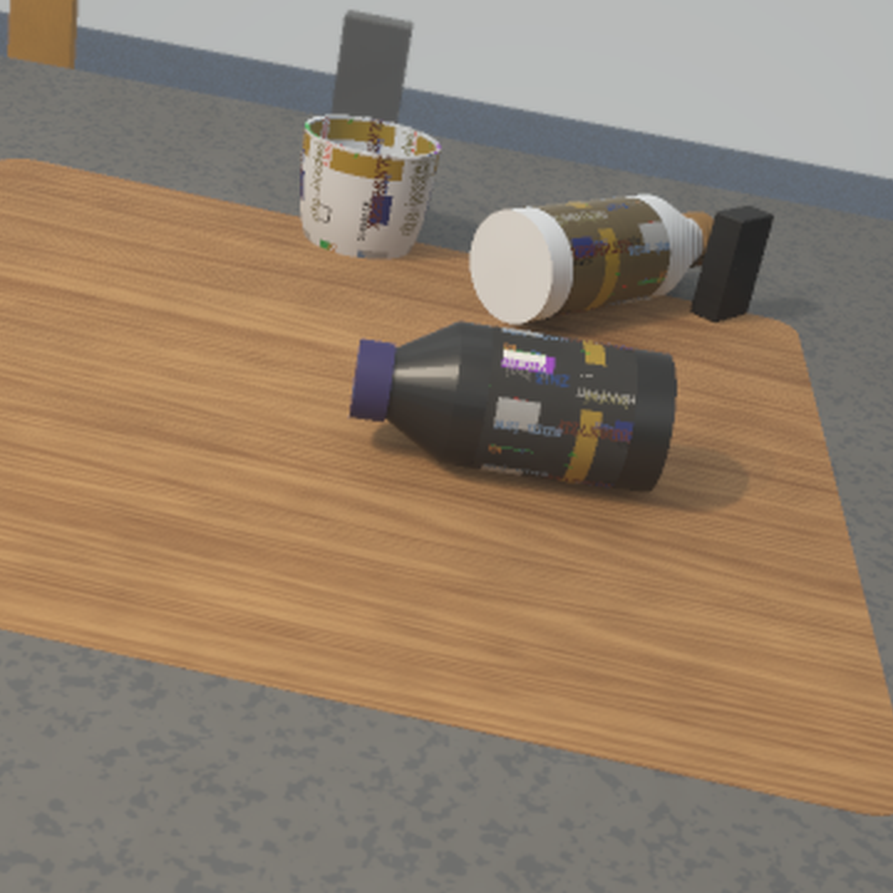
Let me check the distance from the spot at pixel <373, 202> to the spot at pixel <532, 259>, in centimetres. 10 centimeters.
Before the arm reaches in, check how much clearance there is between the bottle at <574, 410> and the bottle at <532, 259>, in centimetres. 11 centimeters.
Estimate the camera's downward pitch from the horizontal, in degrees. 26 degrees.
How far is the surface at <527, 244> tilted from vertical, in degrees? 0 degrees.
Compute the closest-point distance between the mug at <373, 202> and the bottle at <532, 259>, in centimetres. 5 centimeters.
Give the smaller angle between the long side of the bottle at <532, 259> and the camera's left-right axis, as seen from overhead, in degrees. 43 degrees.
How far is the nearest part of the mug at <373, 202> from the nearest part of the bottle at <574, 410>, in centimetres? 18 centimeters.
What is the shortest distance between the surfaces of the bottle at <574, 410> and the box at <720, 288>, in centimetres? 19 centimeters.
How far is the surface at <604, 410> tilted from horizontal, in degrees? 62 degrees.
